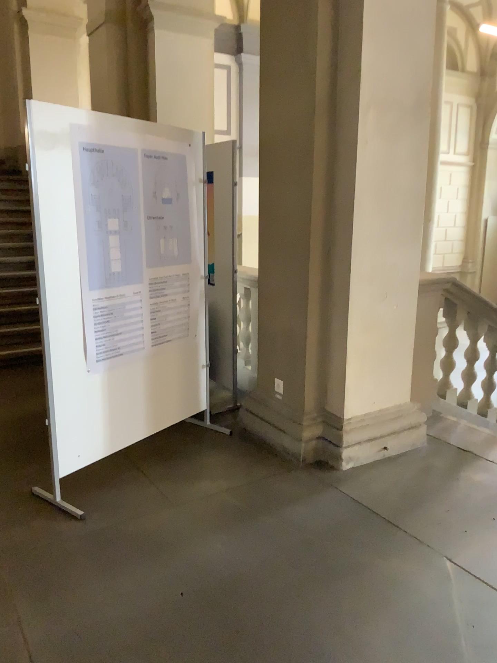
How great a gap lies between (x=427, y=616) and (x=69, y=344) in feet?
6.43

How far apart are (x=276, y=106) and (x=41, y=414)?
266cm

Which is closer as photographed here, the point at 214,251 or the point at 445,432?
the point at 445,432

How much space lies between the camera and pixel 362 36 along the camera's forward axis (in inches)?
112

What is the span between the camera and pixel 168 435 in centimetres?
359

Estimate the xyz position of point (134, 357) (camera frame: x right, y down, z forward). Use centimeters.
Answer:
(-66, 16, 315)

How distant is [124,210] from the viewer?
2943 millimetres

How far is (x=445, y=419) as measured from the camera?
12.6ft

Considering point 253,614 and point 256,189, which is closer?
point 253,614

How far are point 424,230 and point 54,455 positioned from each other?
245 cm

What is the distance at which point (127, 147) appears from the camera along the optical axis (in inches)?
113

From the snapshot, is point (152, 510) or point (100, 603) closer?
point (100, 603)

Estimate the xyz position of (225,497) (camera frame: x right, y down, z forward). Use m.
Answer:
(-0.13, 0.88, 2.88)

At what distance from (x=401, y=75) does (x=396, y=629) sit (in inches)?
106

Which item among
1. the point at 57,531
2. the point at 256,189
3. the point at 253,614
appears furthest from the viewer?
the point at 256,189

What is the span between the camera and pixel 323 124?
3.02 m

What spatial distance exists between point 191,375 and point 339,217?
138cm

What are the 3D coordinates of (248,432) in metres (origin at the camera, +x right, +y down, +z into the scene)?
(-0.01, 0.69, 3.68)

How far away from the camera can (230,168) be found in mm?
3928

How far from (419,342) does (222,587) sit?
217cm

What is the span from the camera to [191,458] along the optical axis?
3324mm

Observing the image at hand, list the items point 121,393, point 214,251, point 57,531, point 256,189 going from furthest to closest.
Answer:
1. point 214,251
2. point 256,189
3. point 121,393
4. point 57,531

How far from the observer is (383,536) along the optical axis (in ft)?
8.31
